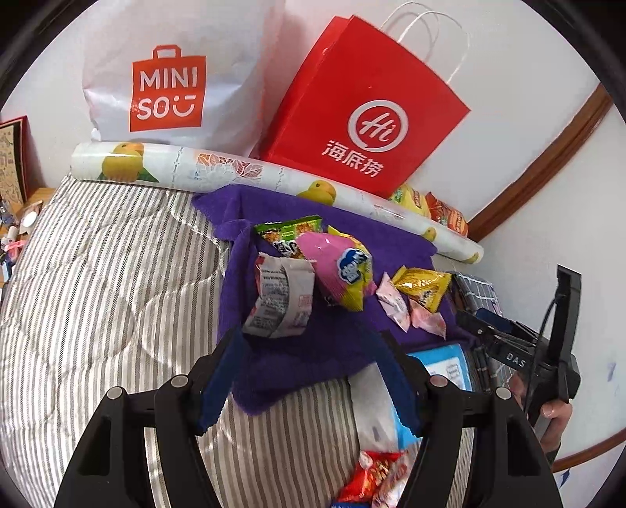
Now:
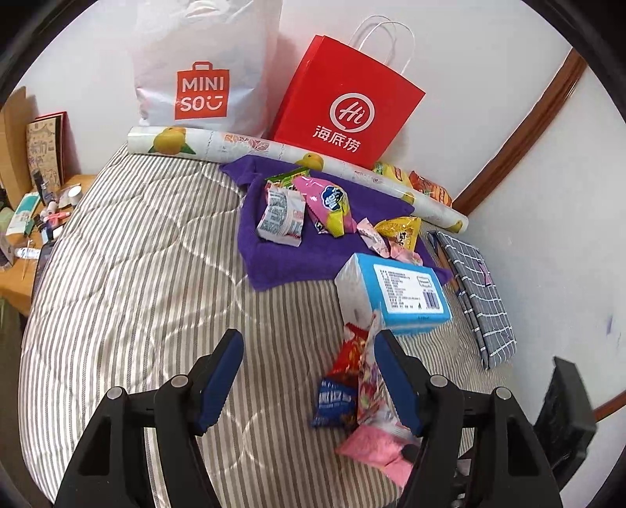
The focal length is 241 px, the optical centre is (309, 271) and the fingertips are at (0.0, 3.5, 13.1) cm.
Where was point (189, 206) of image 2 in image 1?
[147, 274]
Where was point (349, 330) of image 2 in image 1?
[366, 456]
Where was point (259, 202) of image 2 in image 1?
[247, 272]
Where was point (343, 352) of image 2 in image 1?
[357, 476]
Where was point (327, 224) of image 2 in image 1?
[342, 300]
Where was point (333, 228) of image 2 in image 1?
[350, 304]
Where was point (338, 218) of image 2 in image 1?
[357, 291]
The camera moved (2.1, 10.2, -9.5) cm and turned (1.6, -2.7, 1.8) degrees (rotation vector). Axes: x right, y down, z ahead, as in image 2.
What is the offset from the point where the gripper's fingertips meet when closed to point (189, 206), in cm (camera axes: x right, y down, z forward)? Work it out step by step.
In image 1: (147, 274)
Lens distortion: too large to triangulate
Depth by eye: about 29.2 cm
Right of the camera: about -16.4 cm
Down from the camera: about -9.0 cm
From the fingertips = (right, down, depth) - fingertips = (-16.4, -9.0, 29.2) - (0.0, 3.5, 13.1) = (-16.4, -12.5, 16.1) cm
Would closing now pinch that exact spot? no
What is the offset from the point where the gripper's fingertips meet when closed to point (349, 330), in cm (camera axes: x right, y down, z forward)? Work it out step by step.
In image 1: (366, 456)
Lens distortion: too large to triangulate
Depth by eye: about 24.8 cm
Right of the camera: about 4.3 cm
Down from the camera: about 6.3 cm
From the fingertips = (right, down, depth) - fingertips = (4.3, 6.3, 24.8) - (0.0, 3.5, 13.1) = (4.3, 2.8, 11.7) cm
Would closing now pinch that exact spot? no
